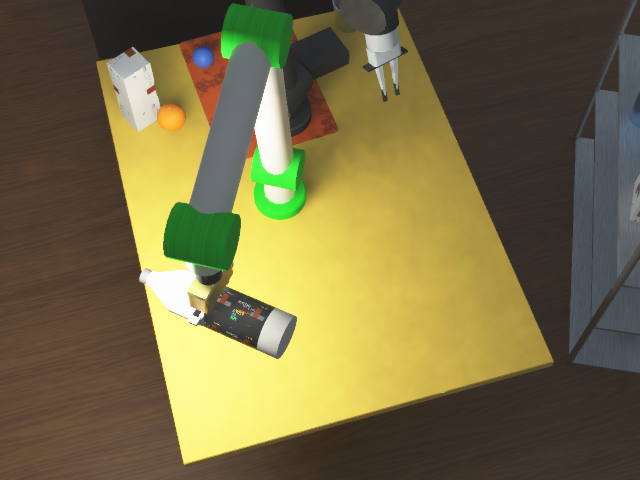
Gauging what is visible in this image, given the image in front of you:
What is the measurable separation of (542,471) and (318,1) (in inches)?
64.15

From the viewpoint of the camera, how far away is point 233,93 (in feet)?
5.198

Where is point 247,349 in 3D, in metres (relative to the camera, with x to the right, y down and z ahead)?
(-0.163, 0.246, 2.076)

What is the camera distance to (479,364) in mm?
2063

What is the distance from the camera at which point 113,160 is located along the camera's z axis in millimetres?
3064

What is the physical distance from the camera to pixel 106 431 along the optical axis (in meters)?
2.612

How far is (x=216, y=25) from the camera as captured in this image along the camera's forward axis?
300.8 cm

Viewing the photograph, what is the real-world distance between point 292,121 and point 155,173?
36.8 centimetres

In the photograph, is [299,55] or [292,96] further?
[299,55]

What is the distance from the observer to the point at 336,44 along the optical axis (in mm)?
2449

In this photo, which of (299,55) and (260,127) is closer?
(260,127)

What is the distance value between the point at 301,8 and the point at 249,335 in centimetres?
163.9

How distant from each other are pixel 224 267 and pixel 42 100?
6.264 ft

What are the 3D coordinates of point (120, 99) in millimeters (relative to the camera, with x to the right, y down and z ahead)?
(-498, -351, 2308)

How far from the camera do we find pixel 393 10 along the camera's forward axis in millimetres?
1901

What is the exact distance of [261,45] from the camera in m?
1.606

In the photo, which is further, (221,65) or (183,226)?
(221,65)
